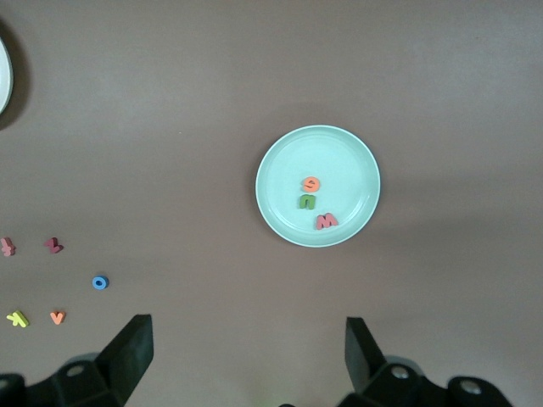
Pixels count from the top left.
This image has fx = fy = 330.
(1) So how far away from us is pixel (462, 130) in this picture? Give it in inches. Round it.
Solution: 21
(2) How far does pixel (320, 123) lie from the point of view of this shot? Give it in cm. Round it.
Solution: 52
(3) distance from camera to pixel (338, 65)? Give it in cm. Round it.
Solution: 50
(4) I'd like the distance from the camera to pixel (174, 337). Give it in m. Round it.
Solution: 0.62
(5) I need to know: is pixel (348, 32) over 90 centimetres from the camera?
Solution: no
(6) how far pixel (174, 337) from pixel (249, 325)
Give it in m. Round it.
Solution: 0.15
